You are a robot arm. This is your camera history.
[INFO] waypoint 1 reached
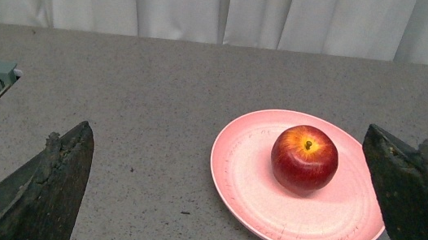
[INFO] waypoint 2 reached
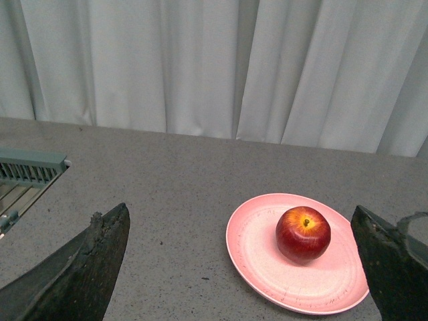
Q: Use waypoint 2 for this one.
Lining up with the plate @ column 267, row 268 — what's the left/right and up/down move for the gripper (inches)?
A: Translate 2.8 inches to the right and 10.6 inches down.
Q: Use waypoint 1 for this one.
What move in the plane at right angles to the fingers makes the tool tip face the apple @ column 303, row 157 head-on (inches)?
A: Shift it 4.6 inches to the right and 8.3 inches down.
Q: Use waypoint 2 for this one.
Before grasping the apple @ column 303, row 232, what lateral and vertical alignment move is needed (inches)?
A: I'd say 4.6 inches to the right and 8.2 inches down.
